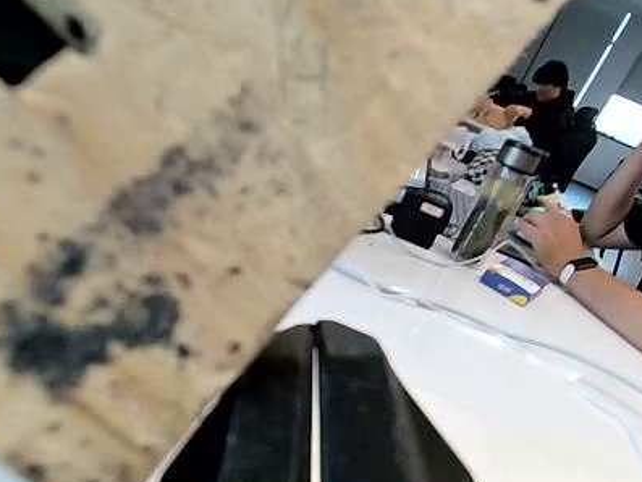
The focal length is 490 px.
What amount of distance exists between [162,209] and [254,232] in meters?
0.012

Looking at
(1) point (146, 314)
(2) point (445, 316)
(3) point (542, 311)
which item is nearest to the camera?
(1) point (146, 314)

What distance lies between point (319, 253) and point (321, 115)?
1.8cm

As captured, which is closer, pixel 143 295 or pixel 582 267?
pixel 143 295

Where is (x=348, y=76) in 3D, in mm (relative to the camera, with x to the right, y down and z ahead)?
(4, -22, 72)

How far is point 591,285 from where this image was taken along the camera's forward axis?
848 millimetres

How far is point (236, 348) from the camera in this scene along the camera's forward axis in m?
0.061

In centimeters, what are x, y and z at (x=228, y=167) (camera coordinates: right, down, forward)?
(-1.2, -0.9, 6.4)

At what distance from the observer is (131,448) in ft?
0.182

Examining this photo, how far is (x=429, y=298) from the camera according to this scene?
66.0 centimetres

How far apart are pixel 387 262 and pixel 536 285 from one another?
297 millimetres

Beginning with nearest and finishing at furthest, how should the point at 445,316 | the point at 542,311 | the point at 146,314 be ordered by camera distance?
the point at 146,314, the point at 445,316, the point at 542,311

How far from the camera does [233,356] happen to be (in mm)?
61

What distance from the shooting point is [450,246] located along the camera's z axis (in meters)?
0.836

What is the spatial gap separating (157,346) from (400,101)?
47mm

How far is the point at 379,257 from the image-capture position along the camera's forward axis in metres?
0.733

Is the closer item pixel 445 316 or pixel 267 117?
pixel 267 117

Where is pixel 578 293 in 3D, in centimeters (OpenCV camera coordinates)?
(44.2, 9.3, 86.4)

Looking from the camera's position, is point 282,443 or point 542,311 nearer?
point 282,443

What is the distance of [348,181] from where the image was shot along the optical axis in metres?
0.070

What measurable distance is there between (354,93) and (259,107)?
0.014m

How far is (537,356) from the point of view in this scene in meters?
0.614

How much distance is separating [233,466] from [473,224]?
773 mm
